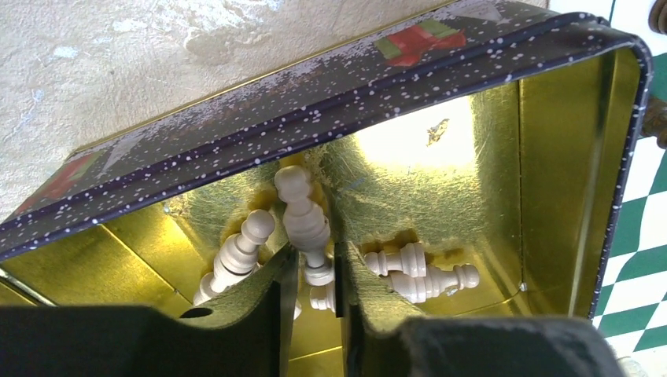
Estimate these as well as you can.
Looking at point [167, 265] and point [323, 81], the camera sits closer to point [323, 81].
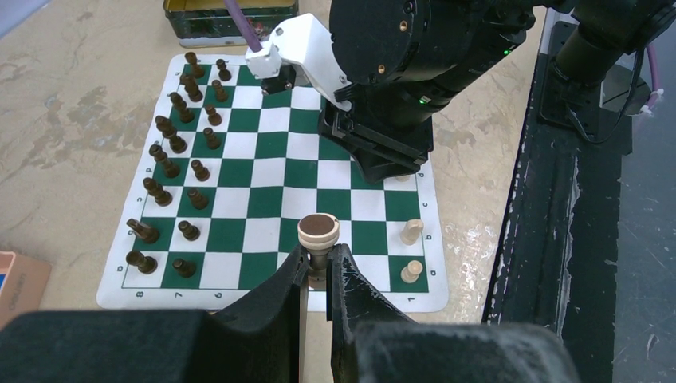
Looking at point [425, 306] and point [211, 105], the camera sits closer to point [425, 306].
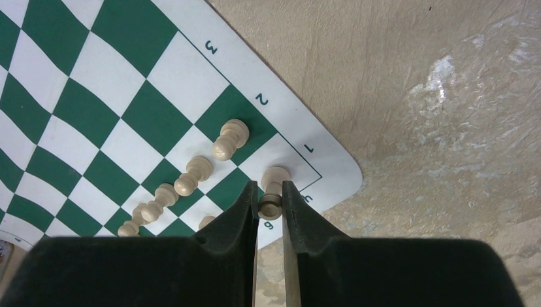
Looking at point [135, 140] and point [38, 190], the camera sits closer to point [135, 140].
